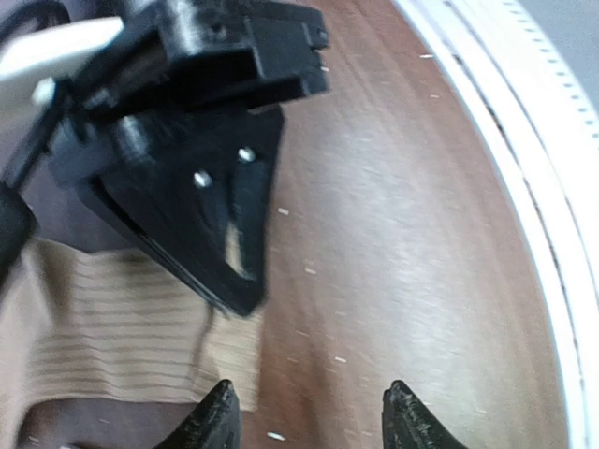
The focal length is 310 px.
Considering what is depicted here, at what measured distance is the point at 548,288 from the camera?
0.139 m

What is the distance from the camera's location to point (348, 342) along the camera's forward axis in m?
0.135

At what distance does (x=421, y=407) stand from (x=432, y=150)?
129mm

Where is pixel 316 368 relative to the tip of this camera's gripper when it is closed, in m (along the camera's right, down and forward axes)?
(0.003, 0.007, 0.040)

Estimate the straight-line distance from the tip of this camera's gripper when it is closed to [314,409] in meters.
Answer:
0.045

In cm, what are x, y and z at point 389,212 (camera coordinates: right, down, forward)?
(3.9, -1.0, 14.8)

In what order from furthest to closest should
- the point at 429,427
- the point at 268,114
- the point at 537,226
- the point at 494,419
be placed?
the point at 537,226 > the point at 494,419 > the point at 268,114 > the point at 429,427

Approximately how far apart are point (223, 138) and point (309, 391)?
11.1 cm

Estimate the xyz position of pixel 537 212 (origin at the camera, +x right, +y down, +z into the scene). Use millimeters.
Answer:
(132, -12, 148)

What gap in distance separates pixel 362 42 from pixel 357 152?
0.266 ft

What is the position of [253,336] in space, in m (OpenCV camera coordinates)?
(-0.024, 0.046, 0.135)

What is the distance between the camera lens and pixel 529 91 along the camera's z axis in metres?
0.165

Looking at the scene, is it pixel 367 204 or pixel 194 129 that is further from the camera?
pixel 367 204

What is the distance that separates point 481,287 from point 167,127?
150 millimetres

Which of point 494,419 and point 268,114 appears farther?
point 494,419

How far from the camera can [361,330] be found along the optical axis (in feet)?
0.448

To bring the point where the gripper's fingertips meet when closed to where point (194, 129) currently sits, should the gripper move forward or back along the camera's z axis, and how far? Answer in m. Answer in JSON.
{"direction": "back", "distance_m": 0.018}

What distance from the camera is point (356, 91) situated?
0.163 m

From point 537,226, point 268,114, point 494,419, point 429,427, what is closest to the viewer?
point 429,427

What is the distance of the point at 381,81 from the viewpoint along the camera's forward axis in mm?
165

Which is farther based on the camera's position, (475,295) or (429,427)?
(475,295)

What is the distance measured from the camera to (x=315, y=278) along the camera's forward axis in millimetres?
141

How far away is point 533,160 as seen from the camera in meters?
0.155

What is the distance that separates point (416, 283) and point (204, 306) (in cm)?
9.9

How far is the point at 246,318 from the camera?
12.3 centimetres

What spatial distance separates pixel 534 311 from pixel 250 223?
0.153m

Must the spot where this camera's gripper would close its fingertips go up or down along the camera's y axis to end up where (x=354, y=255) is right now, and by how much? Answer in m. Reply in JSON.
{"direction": "up", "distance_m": 0.043}
